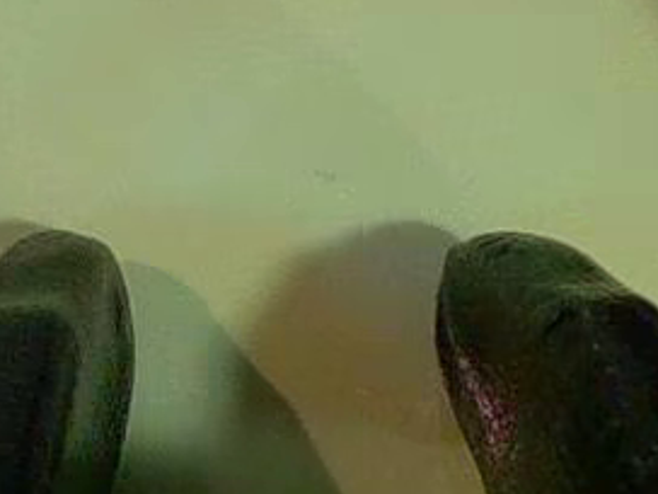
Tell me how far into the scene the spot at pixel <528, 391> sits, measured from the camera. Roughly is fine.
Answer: 8 cm.
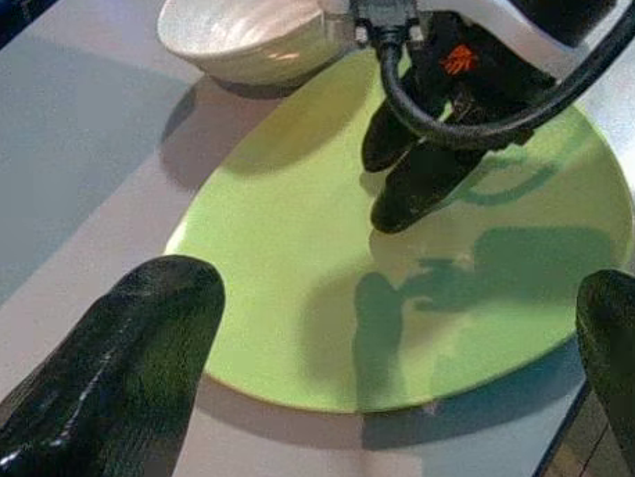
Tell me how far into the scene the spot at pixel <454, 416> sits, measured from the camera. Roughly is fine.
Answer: 20 cm.
